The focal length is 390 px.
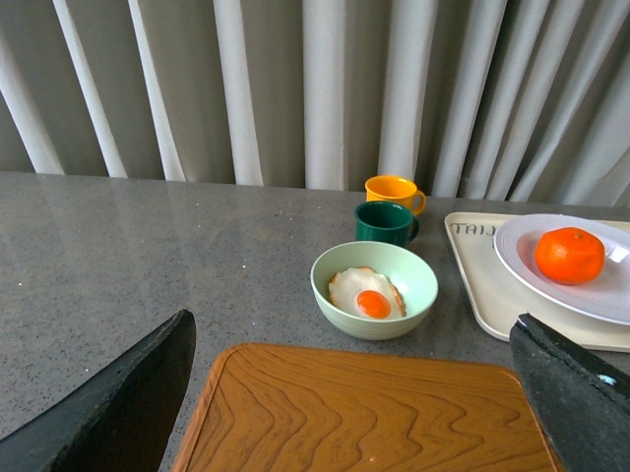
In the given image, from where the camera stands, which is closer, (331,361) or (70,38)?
(331,361)

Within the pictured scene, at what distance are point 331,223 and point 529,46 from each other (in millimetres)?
363

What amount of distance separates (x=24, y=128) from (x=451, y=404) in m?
0.80

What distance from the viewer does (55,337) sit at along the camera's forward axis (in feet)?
1.32

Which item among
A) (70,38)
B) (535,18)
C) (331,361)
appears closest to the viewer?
(331,361)

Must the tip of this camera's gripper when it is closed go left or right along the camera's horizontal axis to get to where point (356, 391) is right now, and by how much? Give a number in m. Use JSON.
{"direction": "right", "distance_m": 0.028}

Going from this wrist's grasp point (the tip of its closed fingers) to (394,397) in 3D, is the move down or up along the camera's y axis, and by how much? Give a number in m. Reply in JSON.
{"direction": "down", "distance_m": 0.111}

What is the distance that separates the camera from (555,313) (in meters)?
0.44

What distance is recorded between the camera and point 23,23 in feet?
2.01

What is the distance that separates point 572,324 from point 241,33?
0.56 m

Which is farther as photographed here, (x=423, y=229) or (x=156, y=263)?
(x=423, y=229)

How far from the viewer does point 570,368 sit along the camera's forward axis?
0.256ft

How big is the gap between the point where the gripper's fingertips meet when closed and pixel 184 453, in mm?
254

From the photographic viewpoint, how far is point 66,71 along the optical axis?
0.66 meters

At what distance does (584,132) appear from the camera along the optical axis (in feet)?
2.04

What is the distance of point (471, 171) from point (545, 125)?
129mm

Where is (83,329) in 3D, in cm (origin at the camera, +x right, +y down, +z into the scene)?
(-24.5, 9.3, 41.3)

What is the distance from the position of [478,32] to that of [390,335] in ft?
1.43

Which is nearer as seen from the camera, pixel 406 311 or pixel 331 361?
pixel 331 361

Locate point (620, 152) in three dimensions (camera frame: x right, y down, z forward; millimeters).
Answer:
(474, -138, 603)

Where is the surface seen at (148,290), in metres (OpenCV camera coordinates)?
(-0.198, 0.058, 0.467)

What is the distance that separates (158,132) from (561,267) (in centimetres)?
62.9

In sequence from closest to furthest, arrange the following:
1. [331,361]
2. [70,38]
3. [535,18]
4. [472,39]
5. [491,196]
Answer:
[331,361], [535,18], [472,39], [70,38], [491,196]

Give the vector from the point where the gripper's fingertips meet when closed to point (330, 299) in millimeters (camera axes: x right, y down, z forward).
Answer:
(8, 39, 312)

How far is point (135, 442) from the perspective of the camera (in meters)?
0.07

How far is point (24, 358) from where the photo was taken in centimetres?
38.0

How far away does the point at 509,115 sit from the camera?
1.928ft
